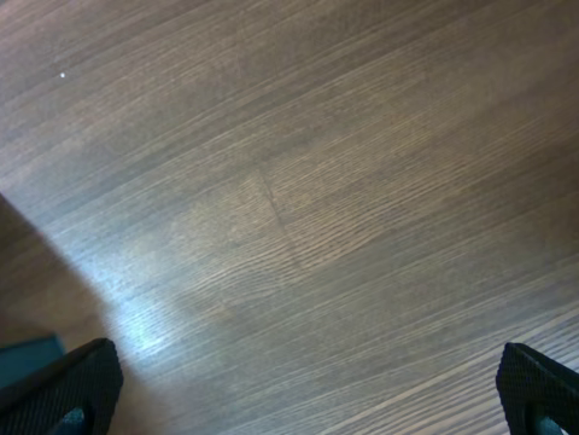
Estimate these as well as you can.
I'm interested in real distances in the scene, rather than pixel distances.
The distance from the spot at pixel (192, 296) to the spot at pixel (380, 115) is 227 mm.
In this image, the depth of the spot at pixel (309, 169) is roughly 341 mm.
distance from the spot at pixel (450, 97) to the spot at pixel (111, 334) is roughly 363 mm
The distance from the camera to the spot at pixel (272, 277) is 337 mm.
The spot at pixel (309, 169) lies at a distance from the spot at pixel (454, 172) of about 122 mm.
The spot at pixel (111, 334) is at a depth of 357 mm.
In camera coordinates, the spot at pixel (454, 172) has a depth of 319 mm.
